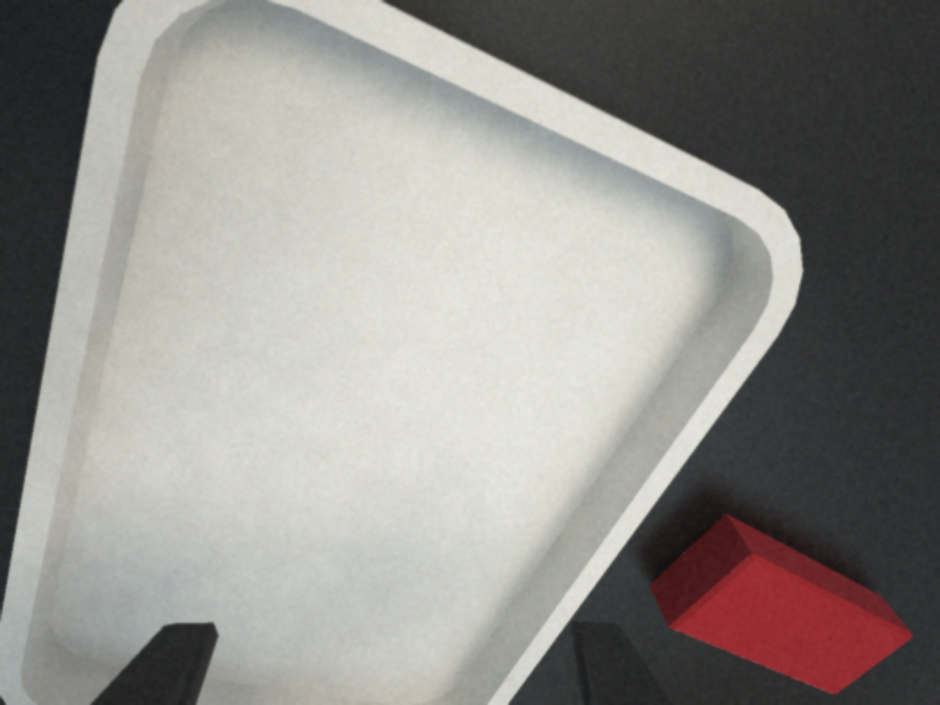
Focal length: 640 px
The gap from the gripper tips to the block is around 130 mm.
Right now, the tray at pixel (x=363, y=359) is 58 mm from the gripper tips.
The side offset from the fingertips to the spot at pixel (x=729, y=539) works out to 88 mm to the right.
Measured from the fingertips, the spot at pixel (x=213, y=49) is 104 mm away.
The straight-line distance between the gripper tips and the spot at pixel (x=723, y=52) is 124 mm.
